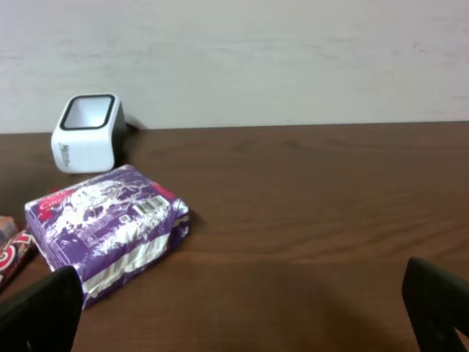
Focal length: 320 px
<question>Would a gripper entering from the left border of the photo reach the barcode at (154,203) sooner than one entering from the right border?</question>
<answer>yes</answer>
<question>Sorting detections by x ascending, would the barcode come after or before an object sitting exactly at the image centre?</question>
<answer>before</answer>
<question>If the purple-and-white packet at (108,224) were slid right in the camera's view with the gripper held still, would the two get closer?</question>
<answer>yes</answer>
